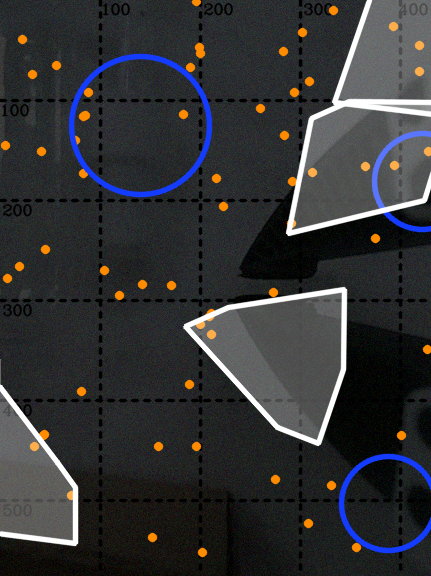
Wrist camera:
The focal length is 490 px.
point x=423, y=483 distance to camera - 75 mm.
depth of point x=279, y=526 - 139 mm.
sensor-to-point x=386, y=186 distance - 85 mm.
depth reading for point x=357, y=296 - 140 mm.
